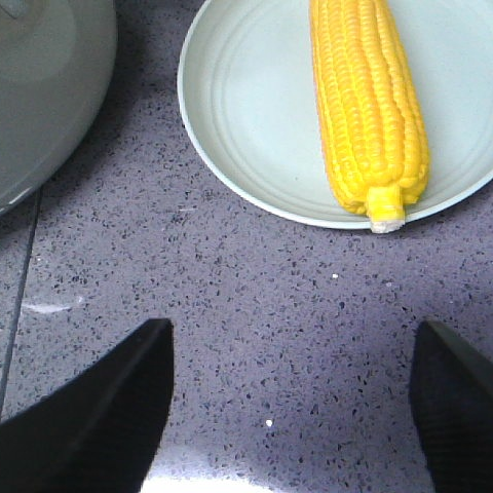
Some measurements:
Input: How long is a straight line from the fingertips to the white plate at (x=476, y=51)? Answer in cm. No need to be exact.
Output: The distance from the fingertips to the white plate at (x=476, y=51) is 23 cm.
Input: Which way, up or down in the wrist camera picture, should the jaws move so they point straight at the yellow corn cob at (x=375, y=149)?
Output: From the wrist cam's viewpoint, getting the tool on the yellow corn cob at (x=375, y=149) means going up.
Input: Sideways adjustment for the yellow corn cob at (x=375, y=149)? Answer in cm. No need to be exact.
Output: The TCP must translate sideways to align with the yellow corn cob at (x=375, y=149), by 3 cm right.
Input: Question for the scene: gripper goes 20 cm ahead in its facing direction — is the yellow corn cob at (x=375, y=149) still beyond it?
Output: No
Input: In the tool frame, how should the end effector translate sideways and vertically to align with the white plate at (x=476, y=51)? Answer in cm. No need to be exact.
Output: The sideways and vertical offset from the gripper's axis to the white plate at (x=476, y=51) is 10 cm right and 6 cm up.
